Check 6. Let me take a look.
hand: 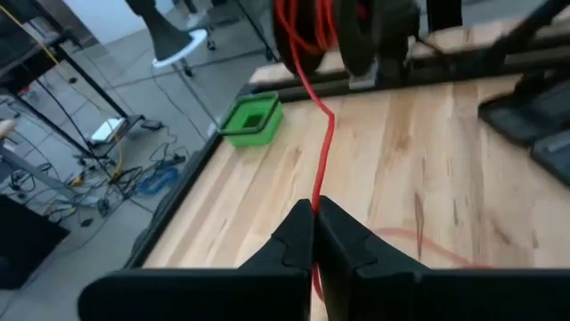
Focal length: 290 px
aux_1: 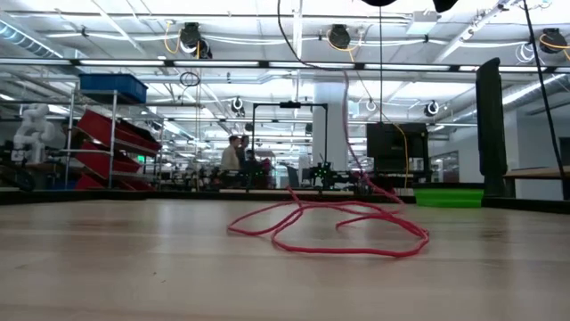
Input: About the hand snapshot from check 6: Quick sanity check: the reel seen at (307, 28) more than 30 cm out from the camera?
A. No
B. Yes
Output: A. No
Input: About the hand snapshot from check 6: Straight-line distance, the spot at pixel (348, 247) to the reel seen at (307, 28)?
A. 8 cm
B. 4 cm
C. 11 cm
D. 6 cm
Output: C. 11 cm
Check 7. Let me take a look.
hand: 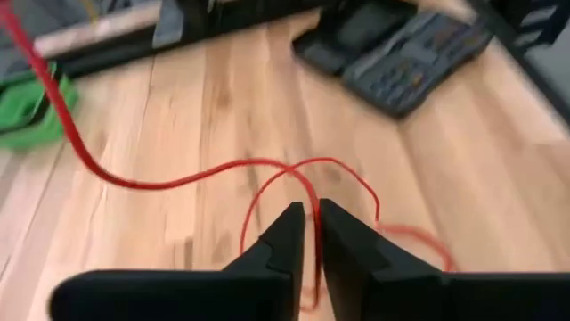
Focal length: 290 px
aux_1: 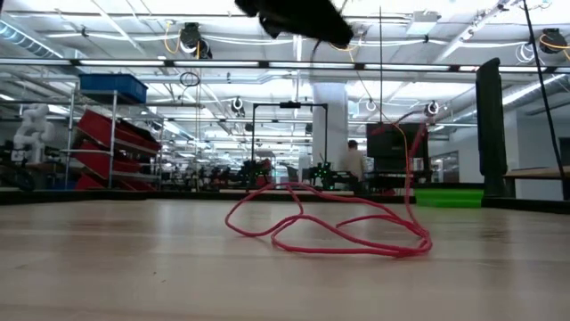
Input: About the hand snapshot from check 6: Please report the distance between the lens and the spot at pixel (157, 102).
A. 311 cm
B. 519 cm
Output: A. 311 cm
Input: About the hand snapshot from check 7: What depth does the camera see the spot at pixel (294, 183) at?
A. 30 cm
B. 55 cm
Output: A. 30 cm
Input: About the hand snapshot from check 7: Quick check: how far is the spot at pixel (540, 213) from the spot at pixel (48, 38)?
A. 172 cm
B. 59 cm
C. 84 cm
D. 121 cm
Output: C. 84 cm
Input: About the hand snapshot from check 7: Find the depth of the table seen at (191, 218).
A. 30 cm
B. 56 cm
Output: A. 30 cm
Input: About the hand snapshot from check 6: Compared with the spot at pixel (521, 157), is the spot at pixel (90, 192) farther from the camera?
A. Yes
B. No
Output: A. Yes
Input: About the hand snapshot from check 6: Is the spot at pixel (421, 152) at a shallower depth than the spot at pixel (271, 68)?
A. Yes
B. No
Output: A. Yes
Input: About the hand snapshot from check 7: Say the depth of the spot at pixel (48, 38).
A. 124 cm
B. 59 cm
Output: B. 59 cm
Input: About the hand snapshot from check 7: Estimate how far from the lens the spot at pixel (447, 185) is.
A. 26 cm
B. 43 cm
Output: A. 26 cm
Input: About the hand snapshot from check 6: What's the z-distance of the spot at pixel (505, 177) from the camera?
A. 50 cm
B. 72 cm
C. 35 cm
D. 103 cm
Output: C. 35 cm
